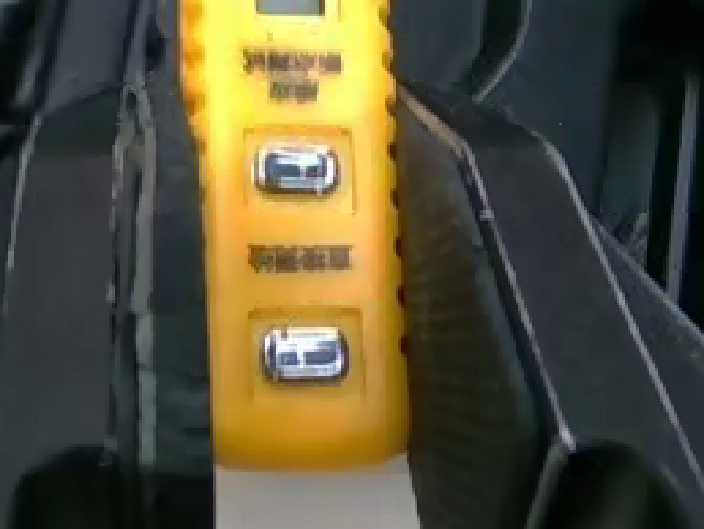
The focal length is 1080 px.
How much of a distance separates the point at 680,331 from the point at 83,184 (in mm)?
38

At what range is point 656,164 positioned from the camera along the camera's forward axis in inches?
6.44

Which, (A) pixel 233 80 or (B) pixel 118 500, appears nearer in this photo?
(B) pixel 118 500

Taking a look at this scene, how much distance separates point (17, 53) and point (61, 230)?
0.277 feet

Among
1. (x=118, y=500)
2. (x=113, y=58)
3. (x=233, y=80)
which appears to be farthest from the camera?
(x=113, y=58)

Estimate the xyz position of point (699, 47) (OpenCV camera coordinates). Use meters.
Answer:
(0.050, -0.032, 0.162)

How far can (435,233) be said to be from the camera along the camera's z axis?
0.251 ft

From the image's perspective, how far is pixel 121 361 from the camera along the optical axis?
0.06m

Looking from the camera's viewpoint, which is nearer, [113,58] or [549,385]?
[549,385]

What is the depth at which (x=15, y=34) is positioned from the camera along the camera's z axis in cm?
13.8

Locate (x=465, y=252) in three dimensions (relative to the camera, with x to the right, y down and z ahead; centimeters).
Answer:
(0.7, -0.1, 7.0)

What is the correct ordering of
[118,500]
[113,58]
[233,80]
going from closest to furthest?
[118,500]
[233,80]
[113,58]

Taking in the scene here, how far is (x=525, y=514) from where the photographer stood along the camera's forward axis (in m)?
0.06

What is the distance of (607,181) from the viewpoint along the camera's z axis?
0.527 feet

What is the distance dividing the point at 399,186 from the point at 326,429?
0.064 feet

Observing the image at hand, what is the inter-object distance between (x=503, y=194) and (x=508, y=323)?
1.0 centimetres

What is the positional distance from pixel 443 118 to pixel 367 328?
0.02m

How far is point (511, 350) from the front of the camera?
6.5 cm

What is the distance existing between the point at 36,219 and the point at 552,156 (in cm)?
3.5

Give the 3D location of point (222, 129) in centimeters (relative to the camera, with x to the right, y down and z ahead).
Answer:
(-1.0, -1.1, 8.2)

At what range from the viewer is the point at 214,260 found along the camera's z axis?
8.0cm

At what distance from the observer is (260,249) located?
3.19 inches

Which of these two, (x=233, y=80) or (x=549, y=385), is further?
(x=233, y=80)
